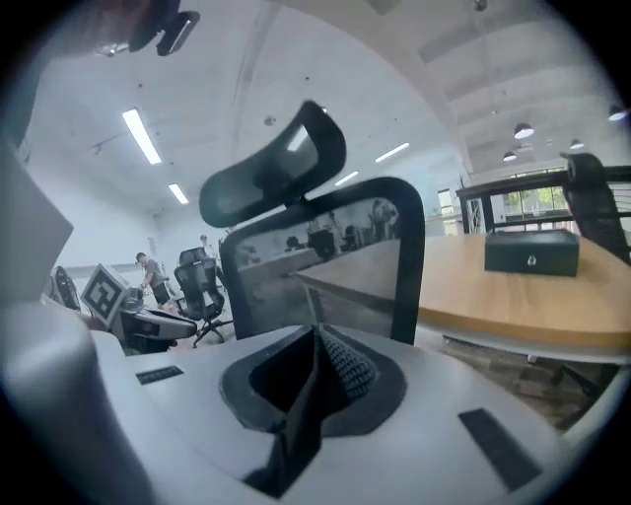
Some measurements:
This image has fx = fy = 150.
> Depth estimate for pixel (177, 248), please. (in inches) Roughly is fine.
Approximately 152 inches.
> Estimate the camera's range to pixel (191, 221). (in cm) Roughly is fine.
Approximately 410 centimetres.
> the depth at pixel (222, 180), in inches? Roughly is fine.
Approximately 12 inches.
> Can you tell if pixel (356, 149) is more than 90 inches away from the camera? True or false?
True.
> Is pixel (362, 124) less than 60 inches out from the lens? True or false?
False.
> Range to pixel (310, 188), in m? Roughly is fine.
Approximately 0.24 metres.
